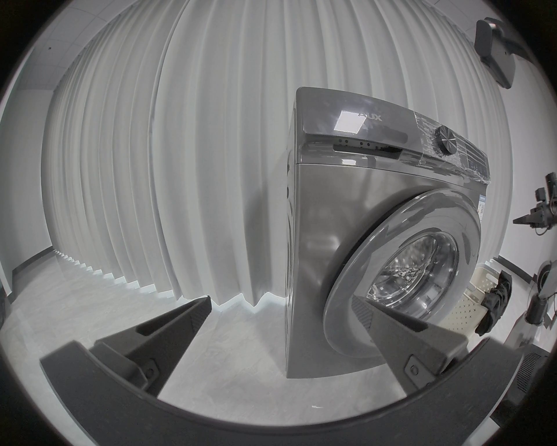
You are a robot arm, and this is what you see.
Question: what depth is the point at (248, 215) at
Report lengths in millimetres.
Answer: 643 millimetres, roughly.

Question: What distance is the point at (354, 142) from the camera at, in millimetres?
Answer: The point at (354, 142) sits about 188 millimetres away.

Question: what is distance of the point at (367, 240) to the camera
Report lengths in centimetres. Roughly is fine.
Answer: I'd estimate 21 centimetres.

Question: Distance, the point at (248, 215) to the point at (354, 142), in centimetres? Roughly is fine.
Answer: Roughly 52 centimetres.

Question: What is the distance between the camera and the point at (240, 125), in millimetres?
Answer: Looks like 525 millimetres.

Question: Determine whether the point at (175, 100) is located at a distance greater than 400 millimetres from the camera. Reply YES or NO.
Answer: YES

